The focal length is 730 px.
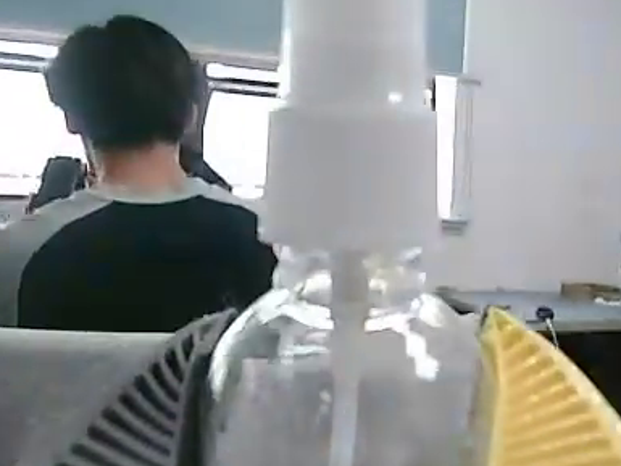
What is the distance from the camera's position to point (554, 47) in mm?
2777

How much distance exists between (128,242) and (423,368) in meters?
0.856

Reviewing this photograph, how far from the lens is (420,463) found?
9.9 cm

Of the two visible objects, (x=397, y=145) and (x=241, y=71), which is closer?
(x=397, y=145)

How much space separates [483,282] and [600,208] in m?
0.592

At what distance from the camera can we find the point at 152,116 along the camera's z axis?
966mm

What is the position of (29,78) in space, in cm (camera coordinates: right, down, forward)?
(-86.0, -47.5, 222.1)

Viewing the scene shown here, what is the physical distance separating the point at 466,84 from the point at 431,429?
268.1 centimetres

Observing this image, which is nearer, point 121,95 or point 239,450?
point 239,450

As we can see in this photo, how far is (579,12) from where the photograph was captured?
2.813 metres

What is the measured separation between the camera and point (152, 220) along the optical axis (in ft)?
3.083

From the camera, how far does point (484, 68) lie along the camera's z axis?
2674 millimetres

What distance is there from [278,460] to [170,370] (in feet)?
0.063

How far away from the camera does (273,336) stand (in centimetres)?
10.4

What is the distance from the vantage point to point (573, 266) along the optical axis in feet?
9.223

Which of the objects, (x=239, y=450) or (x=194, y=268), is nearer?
(x=239, y=450)

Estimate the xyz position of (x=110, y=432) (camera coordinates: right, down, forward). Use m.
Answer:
(-0.025, 0.025, 0.093)

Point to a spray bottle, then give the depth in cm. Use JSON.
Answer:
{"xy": [344, 436], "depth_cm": 9.9}
